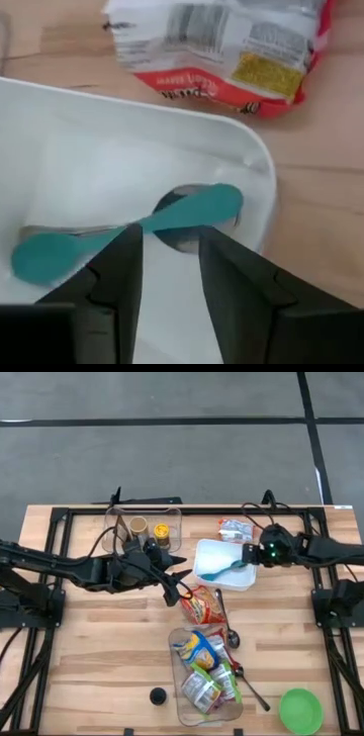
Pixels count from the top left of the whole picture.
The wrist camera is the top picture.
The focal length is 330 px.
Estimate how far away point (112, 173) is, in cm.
23.1
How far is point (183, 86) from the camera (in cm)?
18.0
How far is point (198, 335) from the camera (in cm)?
19.4
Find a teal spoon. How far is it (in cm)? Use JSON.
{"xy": [186, 211], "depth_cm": 17.6}
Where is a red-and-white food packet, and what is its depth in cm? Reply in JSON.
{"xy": [224, 45], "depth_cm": 15.4}
